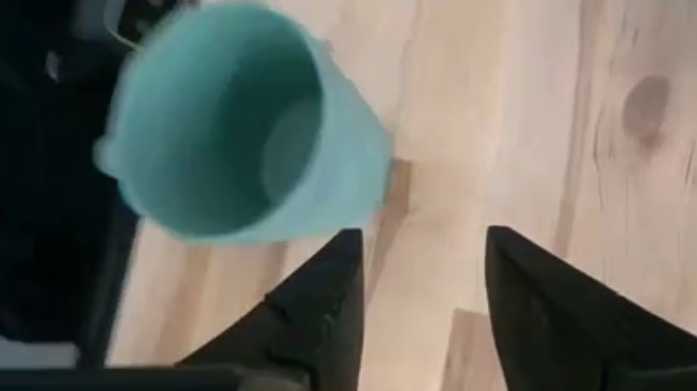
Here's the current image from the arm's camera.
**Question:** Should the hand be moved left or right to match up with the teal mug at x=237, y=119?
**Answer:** left

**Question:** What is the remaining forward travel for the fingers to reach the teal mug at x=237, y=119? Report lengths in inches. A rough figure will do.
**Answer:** 6

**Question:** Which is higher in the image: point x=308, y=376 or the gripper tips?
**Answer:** the gripper tips

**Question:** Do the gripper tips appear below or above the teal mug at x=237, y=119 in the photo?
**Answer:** below

